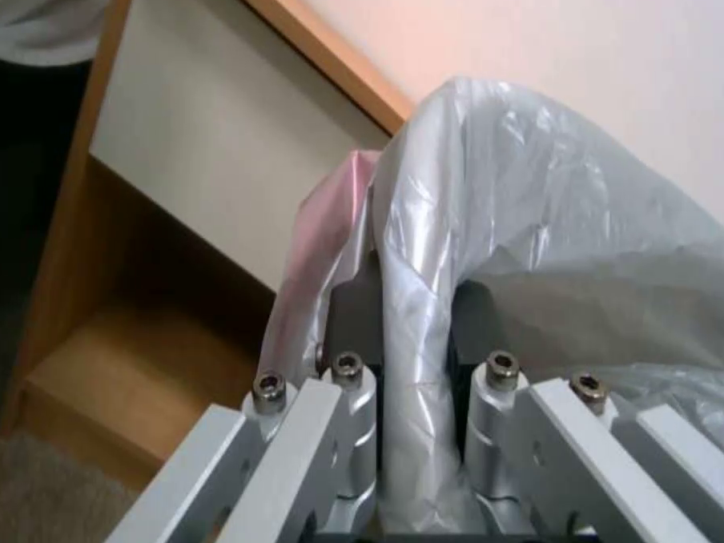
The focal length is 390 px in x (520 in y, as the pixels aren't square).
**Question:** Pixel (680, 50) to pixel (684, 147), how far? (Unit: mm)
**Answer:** 123 millimeters

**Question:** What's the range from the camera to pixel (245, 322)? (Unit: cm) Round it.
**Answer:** 65 centimeters

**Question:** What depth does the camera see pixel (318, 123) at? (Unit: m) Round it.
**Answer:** 0.32 meters

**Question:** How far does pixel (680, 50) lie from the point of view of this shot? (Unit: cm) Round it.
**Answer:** 60 centimeters

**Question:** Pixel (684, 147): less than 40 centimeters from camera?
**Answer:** no

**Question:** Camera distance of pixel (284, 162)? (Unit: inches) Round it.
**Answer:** 13 inches

